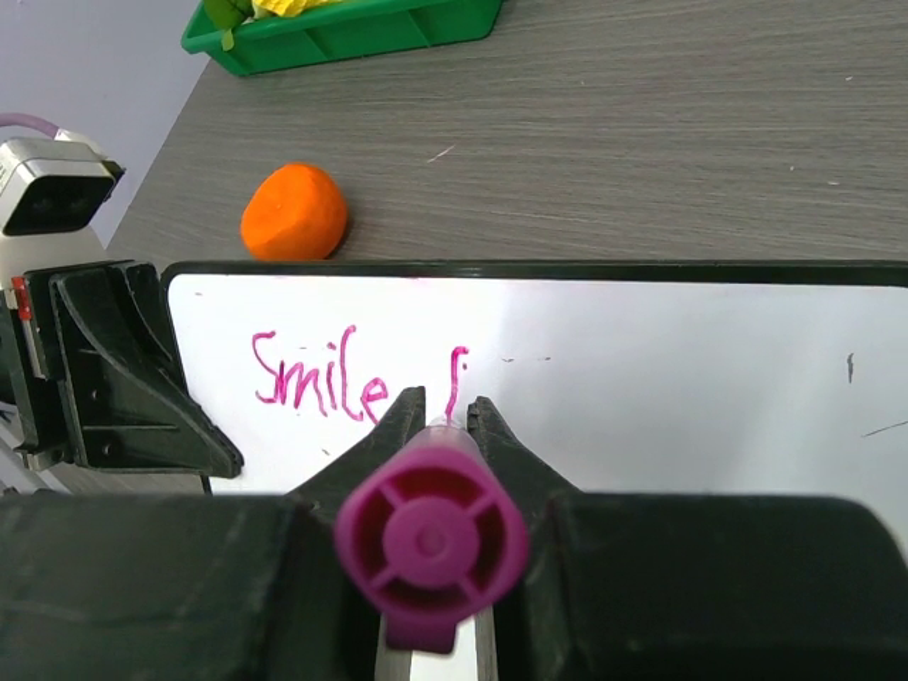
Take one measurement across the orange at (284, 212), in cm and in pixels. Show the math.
Physical size ≈ 7.8 cm
Endpoints: (244, 212), (346, 212)
Size in pixels = 346 − 244 = 102 px
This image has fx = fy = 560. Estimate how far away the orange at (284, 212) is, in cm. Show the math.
Depth = focal length × physical size ÷ size in pixels = 560 × 7.8 ÷ 102 = 42.8 cm
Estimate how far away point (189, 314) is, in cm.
25.7
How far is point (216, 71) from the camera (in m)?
0.65
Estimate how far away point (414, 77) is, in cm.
46.5
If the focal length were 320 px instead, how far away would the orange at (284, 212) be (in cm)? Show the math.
Depth = focal length × physical size ÷ size in pixels = 320 × 7.8 ÷ 102 = 24.5 cm
